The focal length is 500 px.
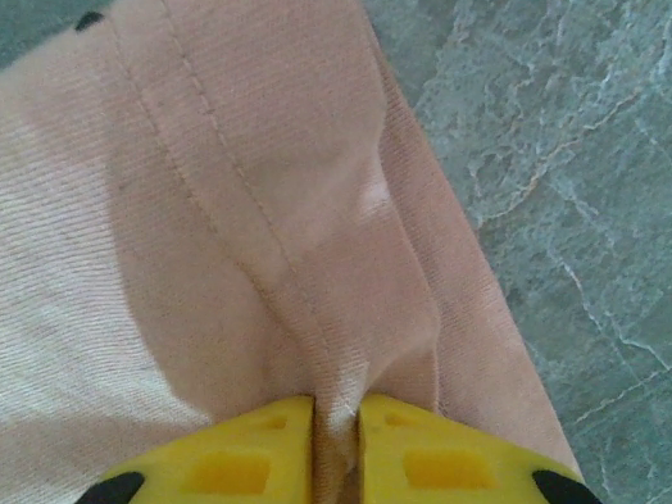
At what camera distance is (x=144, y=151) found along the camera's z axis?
7.4cm

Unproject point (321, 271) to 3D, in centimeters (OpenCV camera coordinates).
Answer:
(-0.2, 0.3, 8.2)

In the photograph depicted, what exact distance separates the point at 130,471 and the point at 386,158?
5.8 cm

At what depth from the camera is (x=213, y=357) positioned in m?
0.086

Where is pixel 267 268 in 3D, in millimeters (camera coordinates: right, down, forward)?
(-11, 3, 81)

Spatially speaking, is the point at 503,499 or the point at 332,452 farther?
the point at 332,452

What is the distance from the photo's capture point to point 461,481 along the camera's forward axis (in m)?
0.073

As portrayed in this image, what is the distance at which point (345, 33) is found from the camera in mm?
74

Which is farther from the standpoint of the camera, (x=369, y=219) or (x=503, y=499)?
(x=369, y=219)

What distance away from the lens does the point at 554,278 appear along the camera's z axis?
0.306 ft

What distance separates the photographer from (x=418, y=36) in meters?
0.077

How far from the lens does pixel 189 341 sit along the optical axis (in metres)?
0.085

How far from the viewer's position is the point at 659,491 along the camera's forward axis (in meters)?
0.112

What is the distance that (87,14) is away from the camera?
0.071 meters

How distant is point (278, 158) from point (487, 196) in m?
0.037

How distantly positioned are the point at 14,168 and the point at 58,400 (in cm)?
4.1

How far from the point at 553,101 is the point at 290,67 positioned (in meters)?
0.044

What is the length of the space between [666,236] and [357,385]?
6.4cm

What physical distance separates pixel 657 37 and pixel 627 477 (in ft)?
0.295

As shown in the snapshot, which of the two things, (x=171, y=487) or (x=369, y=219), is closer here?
(x=171, y=487)

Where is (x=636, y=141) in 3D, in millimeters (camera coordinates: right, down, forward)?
(53, -19, 86)
